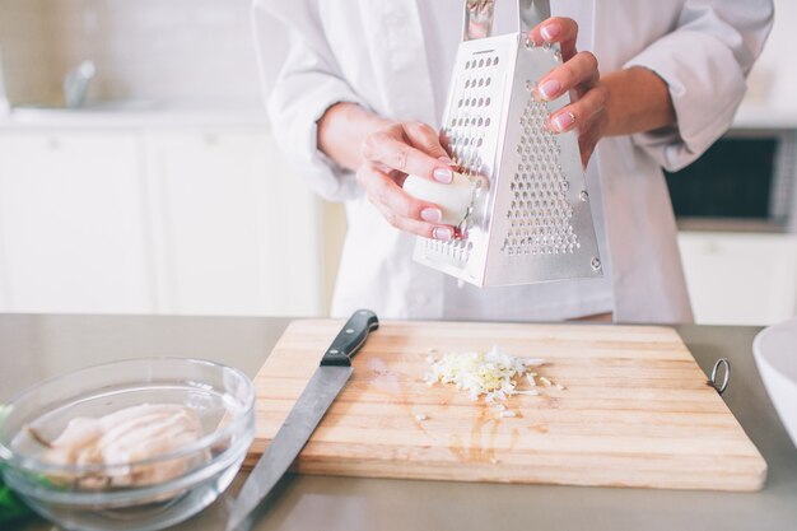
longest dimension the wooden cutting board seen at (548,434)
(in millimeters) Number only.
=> 350
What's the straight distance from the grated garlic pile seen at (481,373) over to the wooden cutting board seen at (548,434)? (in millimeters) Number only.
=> 85
